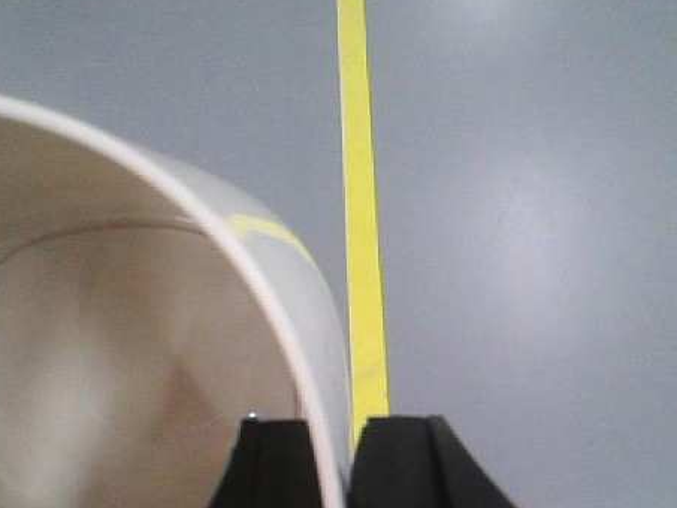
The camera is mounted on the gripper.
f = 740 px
Q: Determine whether the spot at (380, 0) is located at a distance greater than 3800 millimetres from the camera. Reply YES or NO.
A: NO.
Q: How far away from the viewer does the spot at (57, 17) sit?
A: Around 1610 millimetres.
Q: Range to the white bin @ (59, 383)?
A: It's 190 millimetres away.
Q: Less than 600 millimetres between the lens and the spot at (594, 432)? Reply YES or NO.
A: NO.
